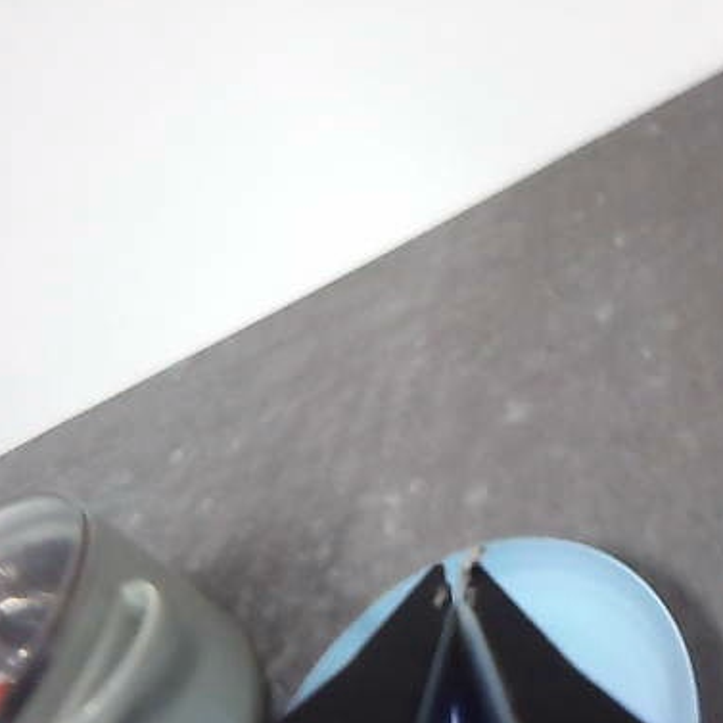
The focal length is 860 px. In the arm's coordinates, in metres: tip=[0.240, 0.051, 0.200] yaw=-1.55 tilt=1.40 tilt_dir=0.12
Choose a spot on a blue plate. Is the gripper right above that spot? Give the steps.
Blue plate: pixel (591, 605)
Spot straight below the gripper: below the image
Error right in the image ~ -0.031 m
Error up in the image ~ 0.171 m
Image right, in the arm's axes = (cos(yaw), sin(yaw)) = (cos(-1.55), sin(-1.55)) = (0.021, -1.000)
Image up, in the arm's axes = (-sin(yaw), cos(yaw)) = (1.000, 0.021)
Move = error right * image right + error up * image up = -0.031 * (0.021, -1.000) + 0.171 * (1.000, 0.021) = (0.170, 0.035) m
Goal = tip + move = (0.240, 0.051) + (0.170, 0.035) = (0.410, 0.086) m
Distance to move = sqrt(0.170**2 + 0.035**2) = 0.174 m
Lined up (within 0.02 m)? 0.174 >= 0.02, so no
